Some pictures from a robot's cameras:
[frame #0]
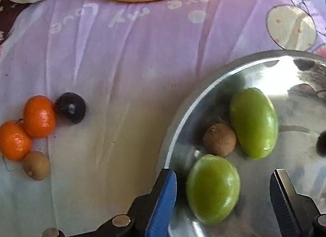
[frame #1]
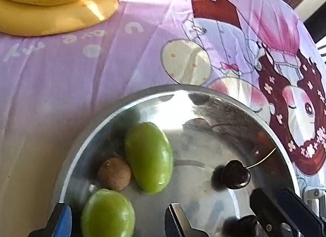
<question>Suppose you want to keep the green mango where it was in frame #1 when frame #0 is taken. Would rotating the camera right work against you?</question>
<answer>No.</answer>
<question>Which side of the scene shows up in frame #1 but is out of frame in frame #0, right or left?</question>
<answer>Right.</answer>
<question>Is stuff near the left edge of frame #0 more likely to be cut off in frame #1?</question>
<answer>Yes.</answer>
